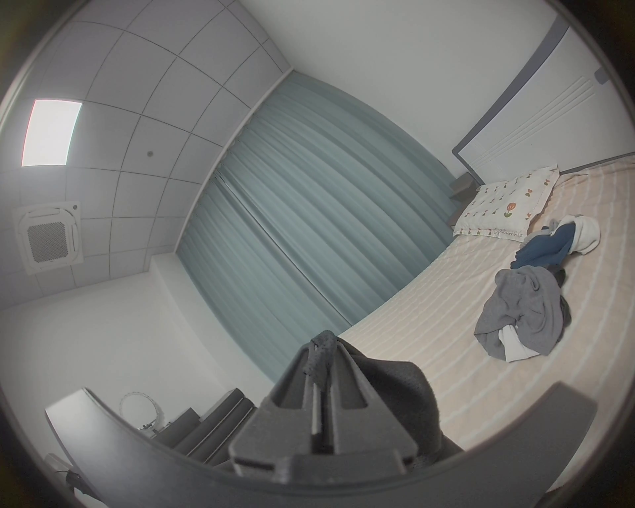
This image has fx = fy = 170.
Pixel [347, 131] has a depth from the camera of 1.4 meters.
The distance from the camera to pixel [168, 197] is 1.7 meters.
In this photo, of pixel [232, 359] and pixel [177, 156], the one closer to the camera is pixel [177, 156].
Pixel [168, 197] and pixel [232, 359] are 2.4 meters apart.
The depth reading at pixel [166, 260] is 2.3 meters.
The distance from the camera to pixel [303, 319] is 1.8 meters.
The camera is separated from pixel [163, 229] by 2.0 meters.
